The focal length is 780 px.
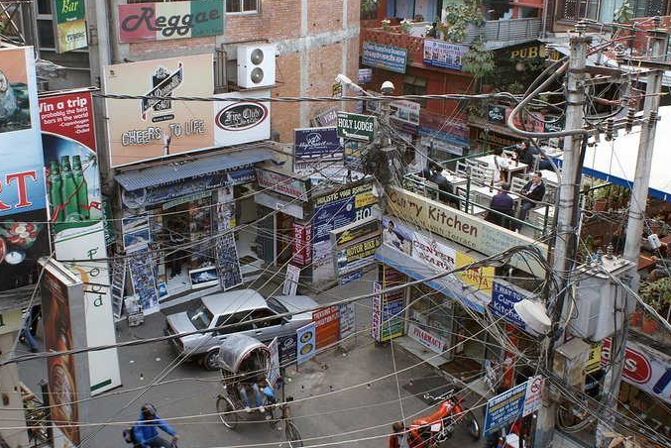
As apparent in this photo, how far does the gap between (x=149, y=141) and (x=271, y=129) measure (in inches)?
179

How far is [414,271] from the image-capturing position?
1779 cm

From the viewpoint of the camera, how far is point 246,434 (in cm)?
1647

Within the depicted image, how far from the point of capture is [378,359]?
19.3 meters

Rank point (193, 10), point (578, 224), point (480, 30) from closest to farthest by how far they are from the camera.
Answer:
point (578, 224)
point (193, 10)
point (480, 30)

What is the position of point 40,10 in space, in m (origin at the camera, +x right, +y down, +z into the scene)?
(-7.57, -5.47, 19.94)

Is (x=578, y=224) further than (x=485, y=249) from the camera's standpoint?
No

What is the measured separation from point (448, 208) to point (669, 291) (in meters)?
4.64

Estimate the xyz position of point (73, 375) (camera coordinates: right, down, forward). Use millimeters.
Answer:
(-3724, 2151, 11034)

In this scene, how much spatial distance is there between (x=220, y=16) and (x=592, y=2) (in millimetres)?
15410

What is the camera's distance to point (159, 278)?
2159cm

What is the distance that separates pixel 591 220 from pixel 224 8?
37.9ft

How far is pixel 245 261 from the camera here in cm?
2421

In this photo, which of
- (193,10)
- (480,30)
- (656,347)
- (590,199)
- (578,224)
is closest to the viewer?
(578,224)

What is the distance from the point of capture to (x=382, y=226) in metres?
18.3

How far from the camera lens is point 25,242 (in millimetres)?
11908

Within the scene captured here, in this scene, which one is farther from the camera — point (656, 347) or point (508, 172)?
point (508, 172)

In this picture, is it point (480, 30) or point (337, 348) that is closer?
point (337, 348)

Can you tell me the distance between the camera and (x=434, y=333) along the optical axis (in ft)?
62.7

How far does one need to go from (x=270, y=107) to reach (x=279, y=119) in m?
1.28

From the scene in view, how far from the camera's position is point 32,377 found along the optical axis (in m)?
18.0

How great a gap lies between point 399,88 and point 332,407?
798 inches

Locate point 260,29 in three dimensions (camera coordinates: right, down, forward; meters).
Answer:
(-2.24, -5.78, 23.17)
